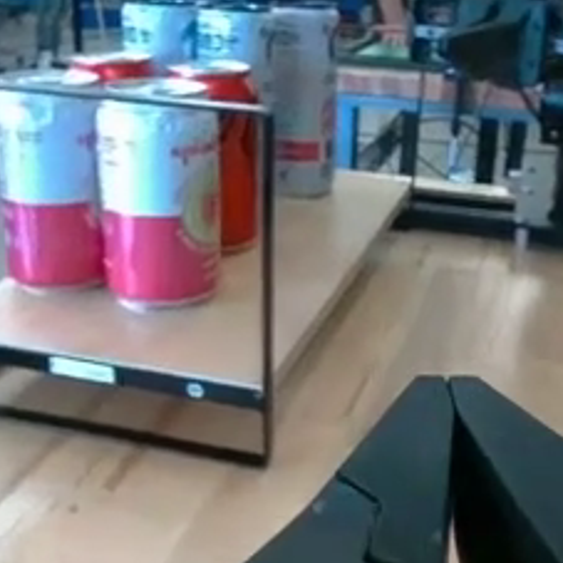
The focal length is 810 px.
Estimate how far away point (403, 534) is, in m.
0.064
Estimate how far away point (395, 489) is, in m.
0.072
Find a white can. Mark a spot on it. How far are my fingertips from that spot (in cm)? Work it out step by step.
Where the fingertips would meet: pixel (452, 414), depth ≈ 11.0 cm
White can: pixel (303, 83), depth ≈ 64.9 cm
Ahead = object depth − fingertip depth = 64.9 − 11.0 = 53.9 cm
Right of the fingertips ≈ -7.0 cm
Down from the fingertips ≈ -17.4 cm
Straight-line distance = √(ahead² + right² + down²) = √(53.9² + (-7.0)² + (-17.4)²) = 57.1 cm
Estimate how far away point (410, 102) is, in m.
1.826
